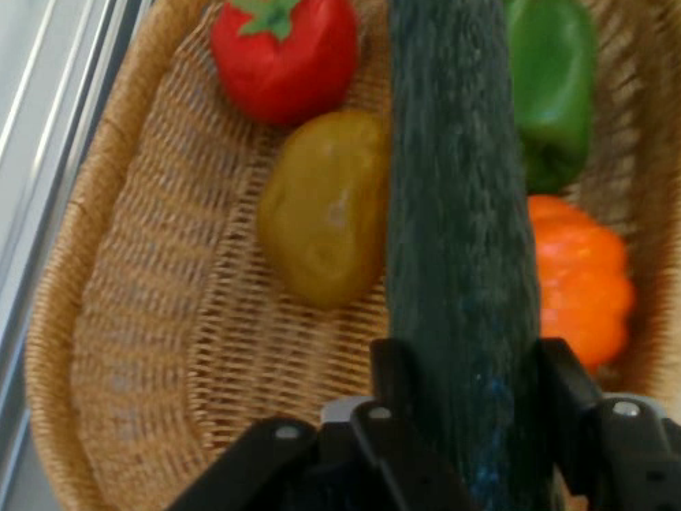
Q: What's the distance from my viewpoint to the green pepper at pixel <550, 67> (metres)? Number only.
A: 0.352
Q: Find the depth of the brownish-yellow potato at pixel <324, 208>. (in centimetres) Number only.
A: 37.0
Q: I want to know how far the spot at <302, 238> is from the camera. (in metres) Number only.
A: 0.373
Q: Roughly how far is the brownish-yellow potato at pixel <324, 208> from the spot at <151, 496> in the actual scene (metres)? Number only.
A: 0.149
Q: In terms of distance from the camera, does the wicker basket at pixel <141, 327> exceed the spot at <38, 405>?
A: Yes
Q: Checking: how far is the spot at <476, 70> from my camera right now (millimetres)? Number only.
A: 189
